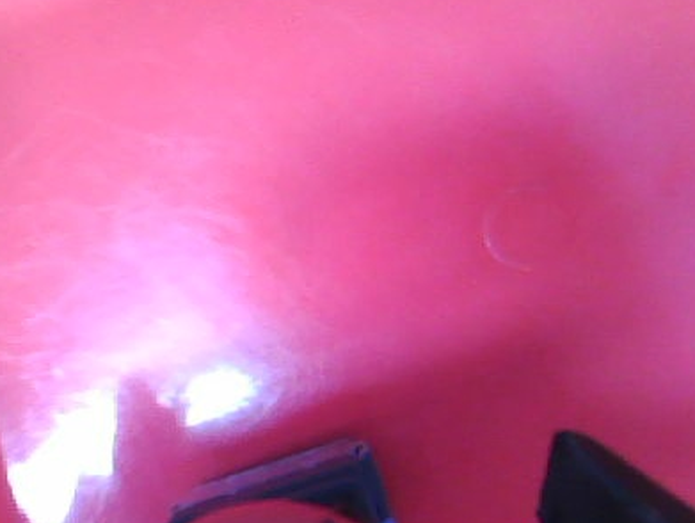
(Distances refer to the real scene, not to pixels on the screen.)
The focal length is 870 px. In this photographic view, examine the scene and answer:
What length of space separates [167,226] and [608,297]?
3.44 inches

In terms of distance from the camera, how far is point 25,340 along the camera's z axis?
17.0 cm

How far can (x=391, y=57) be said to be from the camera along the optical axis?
17.8 cm

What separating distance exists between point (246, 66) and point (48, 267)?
0.186 ft

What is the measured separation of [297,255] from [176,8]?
5.6 cm

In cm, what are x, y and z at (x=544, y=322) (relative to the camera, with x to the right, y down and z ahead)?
(3.8, 1.2, 17.6)

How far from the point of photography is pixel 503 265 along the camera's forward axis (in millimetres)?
176

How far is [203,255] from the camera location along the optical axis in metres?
0.17

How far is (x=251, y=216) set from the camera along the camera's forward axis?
0.572ft

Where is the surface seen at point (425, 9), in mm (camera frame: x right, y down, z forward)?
(15, -50, 178)

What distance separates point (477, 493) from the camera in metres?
0.17

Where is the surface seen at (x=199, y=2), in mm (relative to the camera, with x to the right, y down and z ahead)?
(-30, -52, 176)

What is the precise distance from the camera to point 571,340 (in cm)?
17.6

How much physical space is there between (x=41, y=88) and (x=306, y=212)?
2.35 inches

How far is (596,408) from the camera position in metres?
0.17

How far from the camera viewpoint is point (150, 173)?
0.17m

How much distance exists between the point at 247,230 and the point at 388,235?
0.03m
